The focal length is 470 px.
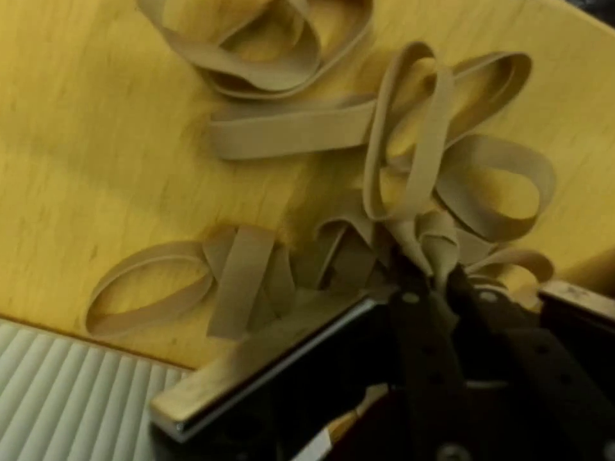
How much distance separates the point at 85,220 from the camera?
0.171m

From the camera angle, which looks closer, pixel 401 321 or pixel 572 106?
pixel 401 321

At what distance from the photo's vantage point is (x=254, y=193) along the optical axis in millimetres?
170

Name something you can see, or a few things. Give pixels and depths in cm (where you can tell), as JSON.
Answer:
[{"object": "white bin", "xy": [30, 394], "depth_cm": 16.5}, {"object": "tan rubber bands", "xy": [427, 146]}, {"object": "table", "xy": [63, 179], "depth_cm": 16.4}]

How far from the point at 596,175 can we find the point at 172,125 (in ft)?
0.519

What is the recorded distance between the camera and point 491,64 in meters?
0.154

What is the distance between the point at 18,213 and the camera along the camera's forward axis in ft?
0.552

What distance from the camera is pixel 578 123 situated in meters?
0.165

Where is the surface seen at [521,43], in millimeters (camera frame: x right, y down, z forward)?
(71, -62, 151)

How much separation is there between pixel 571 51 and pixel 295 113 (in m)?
0.096

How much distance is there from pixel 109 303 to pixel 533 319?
15.2 cm

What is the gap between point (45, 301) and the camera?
0.612 ft

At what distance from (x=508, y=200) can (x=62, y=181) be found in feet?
0.528

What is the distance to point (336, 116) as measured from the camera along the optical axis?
156 mm

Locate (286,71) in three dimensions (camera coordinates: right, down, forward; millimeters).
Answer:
(-6, -51, 150)

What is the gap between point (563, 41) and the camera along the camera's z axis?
15.2 centimetres

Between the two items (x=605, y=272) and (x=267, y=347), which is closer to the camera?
(x=267, y=347)

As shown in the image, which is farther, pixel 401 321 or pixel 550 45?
pixel 550 45
